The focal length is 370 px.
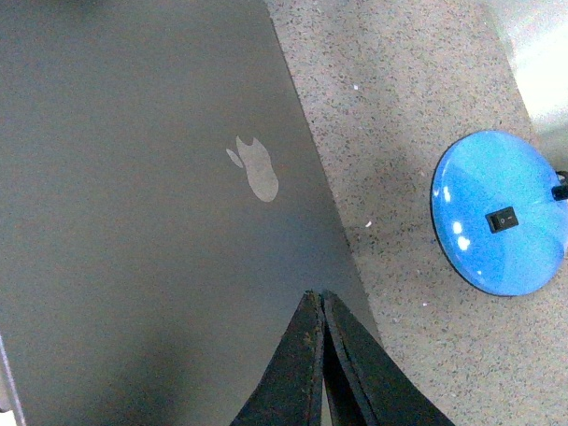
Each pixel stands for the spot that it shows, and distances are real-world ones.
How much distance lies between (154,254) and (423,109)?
273 mm

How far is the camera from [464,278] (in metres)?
0.29

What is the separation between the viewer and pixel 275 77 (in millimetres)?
253

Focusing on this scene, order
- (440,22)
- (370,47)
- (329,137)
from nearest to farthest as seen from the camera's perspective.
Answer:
(329,137)
(370,47)
(440,22)

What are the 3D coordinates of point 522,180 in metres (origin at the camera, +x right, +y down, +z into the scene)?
(0.195, -0.026, 0.304)

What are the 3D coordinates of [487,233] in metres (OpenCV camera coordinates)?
(0.156, 0.015, 0.285)

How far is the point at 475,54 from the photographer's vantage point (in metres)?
0.35

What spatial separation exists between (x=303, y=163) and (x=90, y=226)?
16.7 centimetres

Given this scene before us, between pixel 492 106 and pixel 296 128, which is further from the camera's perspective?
pixel 492 106

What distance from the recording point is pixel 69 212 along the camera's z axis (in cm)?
10.0

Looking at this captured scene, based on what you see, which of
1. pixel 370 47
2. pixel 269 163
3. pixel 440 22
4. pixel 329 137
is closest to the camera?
pixel 269 163

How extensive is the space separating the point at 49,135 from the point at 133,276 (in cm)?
4.6

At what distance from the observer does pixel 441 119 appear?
0.32 m

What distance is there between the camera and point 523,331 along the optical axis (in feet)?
1.01

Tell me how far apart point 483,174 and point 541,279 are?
10.2 cm

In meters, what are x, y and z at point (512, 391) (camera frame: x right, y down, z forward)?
(0.181, 0.142, 0.292)

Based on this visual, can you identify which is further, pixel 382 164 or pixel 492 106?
pixel 492 106

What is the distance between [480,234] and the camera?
11.20 inches

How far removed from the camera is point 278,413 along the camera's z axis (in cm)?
5.9

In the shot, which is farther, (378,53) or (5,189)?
(378,53)

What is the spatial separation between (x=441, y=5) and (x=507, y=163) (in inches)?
6.36

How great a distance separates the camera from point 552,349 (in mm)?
314
